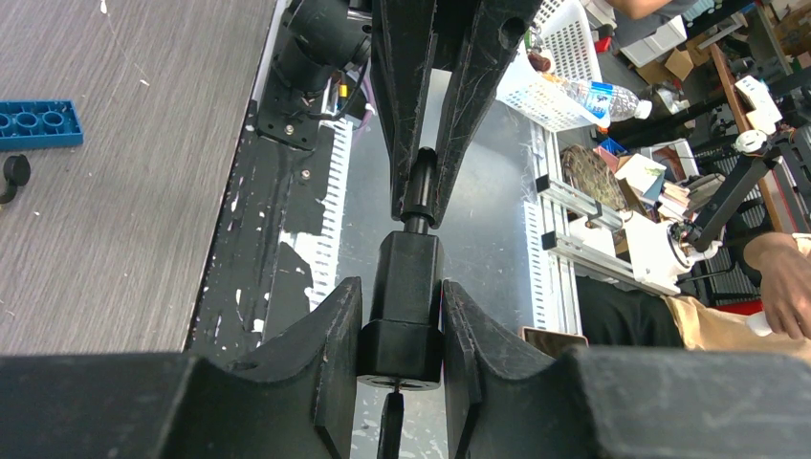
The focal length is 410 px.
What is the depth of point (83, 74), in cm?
37.2
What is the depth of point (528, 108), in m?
0.775
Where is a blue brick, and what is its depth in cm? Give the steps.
Position in the image: (40, 124)
Edges: (41, 100), (41, 147)
Apparent size = 147 - 100 = 47 px
Real size: about 3.8 cm
Distance from the camera = focal length * real size / apparent size = 410 * 3.8 / 47 = 33.1 cm
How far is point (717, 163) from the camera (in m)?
3.163
